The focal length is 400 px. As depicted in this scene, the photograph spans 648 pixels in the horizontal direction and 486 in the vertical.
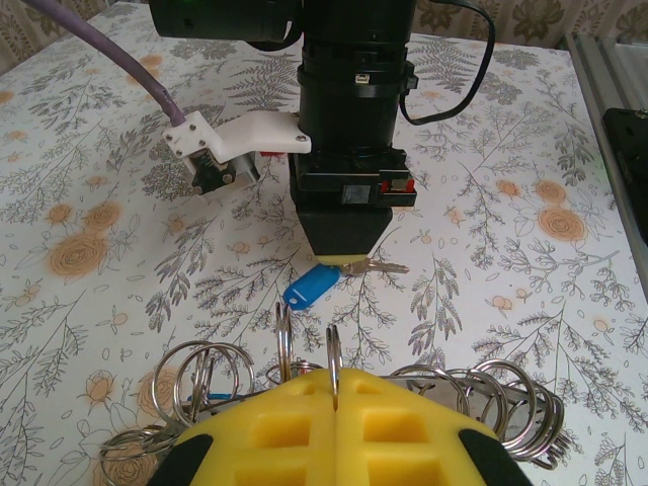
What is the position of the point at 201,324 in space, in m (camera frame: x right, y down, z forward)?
(-0.087, 0.056, 0.274)

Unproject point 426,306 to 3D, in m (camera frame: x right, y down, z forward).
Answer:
(0.071, 0.045, 0.284)

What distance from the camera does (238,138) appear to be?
21.3 cm

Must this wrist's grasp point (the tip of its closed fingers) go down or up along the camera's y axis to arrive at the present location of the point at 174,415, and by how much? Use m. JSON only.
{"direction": "down", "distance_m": 0.068}

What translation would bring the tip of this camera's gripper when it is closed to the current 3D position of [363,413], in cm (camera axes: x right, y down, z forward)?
(0.5, -0.4, -2.3)

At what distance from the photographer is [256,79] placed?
48.6cm

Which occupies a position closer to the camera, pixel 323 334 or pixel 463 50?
pixel 323 334

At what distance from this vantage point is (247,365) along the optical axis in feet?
0.82

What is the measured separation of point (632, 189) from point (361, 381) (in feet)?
1.30

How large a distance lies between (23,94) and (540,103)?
0.61 m

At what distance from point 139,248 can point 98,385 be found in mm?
110

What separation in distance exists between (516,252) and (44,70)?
593 millimetres

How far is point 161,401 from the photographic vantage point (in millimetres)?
240

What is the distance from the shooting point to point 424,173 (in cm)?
37.6

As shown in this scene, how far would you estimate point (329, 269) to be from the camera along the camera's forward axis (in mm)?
290

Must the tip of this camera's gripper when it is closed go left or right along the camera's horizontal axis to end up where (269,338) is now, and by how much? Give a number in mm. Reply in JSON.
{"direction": "left", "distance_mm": 41}

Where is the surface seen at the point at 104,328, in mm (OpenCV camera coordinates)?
(-154, 59, 271)

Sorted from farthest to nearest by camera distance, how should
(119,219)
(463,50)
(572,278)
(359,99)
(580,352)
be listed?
1. (463,50)
2. (119,219)
3. (572,278)
4. (580,352)
5. (359,99)

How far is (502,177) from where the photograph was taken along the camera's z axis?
0.37 metres

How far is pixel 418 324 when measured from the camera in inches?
10.81

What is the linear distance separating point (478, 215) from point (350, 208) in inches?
6.14

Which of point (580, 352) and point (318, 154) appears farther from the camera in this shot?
point (580, 352)

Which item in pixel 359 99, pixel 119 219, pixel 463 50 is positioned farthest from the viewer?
pixel 463 50

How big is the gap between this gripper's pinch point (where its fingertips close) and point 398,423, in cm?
2.4

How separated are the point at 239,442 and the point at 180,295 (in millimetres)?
245

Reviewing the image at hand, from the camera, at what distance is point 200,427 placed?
6.6cm

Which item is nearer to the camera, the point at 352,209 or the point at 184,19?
the point at 184,19
